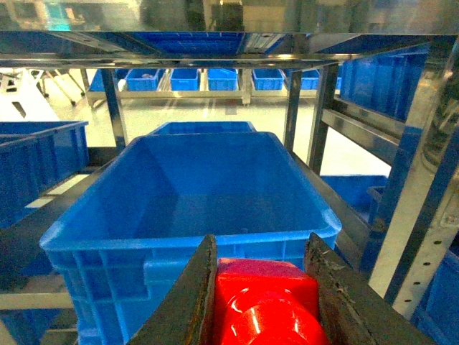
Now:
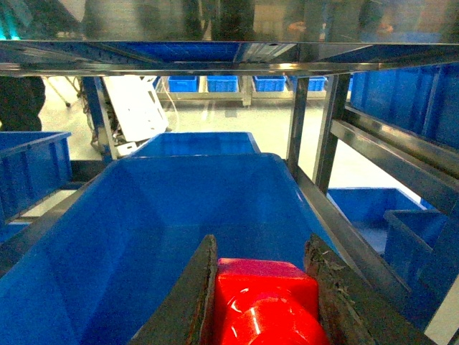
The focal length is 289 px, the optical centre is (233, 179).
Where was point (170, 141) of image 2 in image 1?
[177, 129]
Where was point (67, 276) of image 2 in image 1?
[110, 214]
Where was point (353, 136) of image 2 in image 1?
[342, 123]
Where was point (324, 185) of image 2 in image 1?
[317, 168]
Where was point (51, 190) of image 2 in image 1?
[71, 173]
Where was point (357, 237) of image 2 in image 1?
[340, 202]
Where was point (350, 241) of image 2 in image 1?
[334, 206]
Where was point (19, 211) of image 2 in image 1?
[46, 188]
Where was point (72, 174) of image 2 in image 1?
[88, 159]
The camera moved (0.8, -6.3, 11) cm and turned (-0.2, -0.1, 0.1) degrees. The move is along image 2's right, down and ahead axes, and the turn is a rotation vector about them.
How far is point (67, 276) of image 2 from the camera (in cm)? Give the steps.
In image 1: (110, 214)
Lens distortion: small
With the camera's turn undone = (110, 214) rotated by (0.2, 0.1, -0.1) degrees = (111, 213)
Disparity in y = 213 - 276 = -63 px
Pixels from centre = 213 - 179 = 34 px
Depth = (focal length × move down - pixels from centre × move ahead) / disparity = (289 × (-6.3) - 34 × 11) / (-63) = (-1820.7 - 374) / (-63) = -2194.7 / (-63) = 34.8 cm
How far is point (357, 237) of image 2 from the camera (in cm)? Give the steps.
In image 1: (340, 202)
Lens distortion: small
With the camera's turn undone = (340, 202) rotated by (0.2, 0.1, -0.1) degrees = (341, 201)
Disparity in y = 201 - 237 = -36 px
Pixels from centre = 201 - 179 = 22 px
Depth = (focal length × move down - pixels from centre × move ahead) / disparity = (289 × (-6.3) - 22 × 11) / (-36) = (-1820.7 - 242) / (-36) = -2062.7 / (-36) = 57.3 cm
